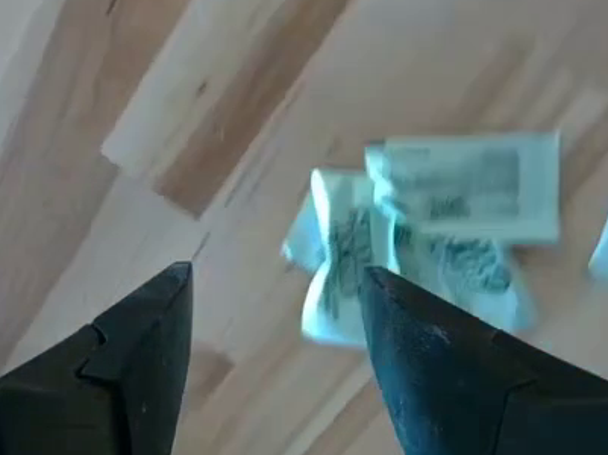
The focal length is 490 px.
Would a ruler show the white packet near [470, 185] as wider than 5 centimetres? Yes or no?
No

Tell me the distance from the viewpoint to the white packet near [470, 185].
About 16.2 centimetres

Longest side of the white packet near [470, 185] — how long?
About 6.0 centimetres

